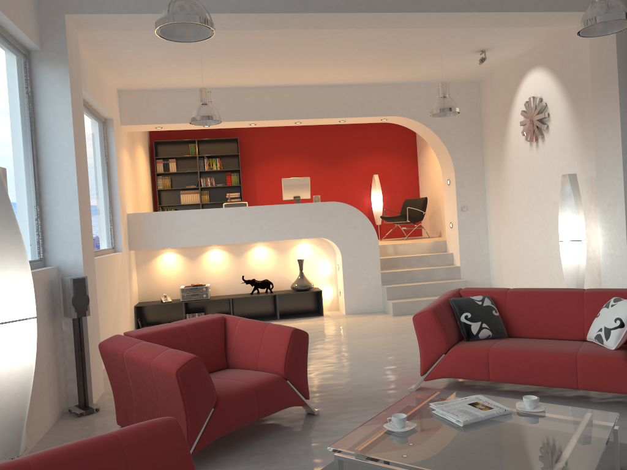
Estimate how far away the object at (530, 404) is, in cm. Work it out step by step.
Opposite edges: (515, 406), (544, 406)
Real size ≈ 16.3 cm
Apparent size = 544 - 515 = 29 px
Focal length ≈ 540 px
Distance = focal length * real size / apparent size = 540 * 16.3 / 29 = 303.5 cm
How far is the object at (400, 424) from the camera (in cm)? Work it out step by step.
Opposite edges: (383, 424), (416, 424)
Real size ≈ 17.9 cm
Apparent size = 416 - 383 = 33 px
Distance = focal length * real size / apparent size = 540 * 17.9 / 33 = 292.9 cm
